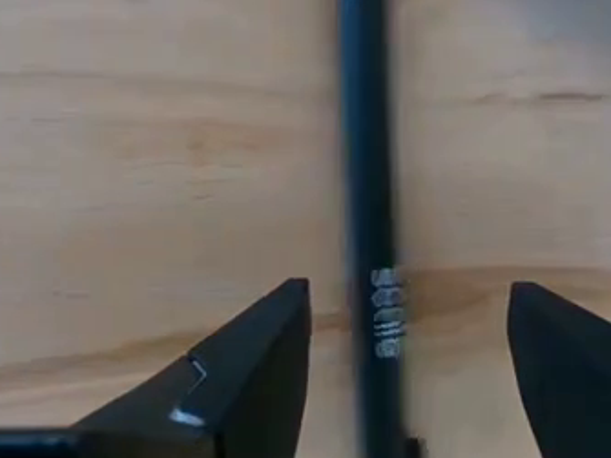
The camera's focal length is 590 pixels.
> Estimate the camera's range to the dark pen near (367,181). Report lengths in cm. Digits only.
11.9
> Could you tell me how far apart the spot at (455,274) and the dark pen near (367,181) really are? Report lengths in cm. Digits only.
2.9
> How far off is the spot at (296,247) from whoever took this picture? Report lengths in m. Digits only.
0.125
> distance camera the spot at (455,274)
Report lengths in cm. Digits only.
12.7
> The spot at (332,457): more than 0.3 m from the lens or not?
No
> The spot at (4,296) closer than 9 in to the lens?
Yes
